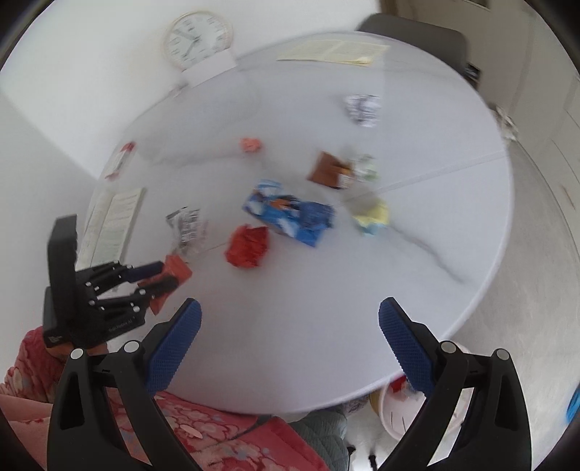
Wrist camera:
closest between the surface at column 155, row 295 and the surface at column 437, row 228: The surface at column 155, row 295
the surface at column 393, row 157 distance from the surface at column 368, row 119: 8 centimetres
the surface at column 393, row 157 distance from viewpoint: 30 centimetres
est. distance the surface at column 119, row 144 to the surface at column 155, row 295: 87 centimetres
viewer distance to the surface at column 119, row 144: 67 centimetres
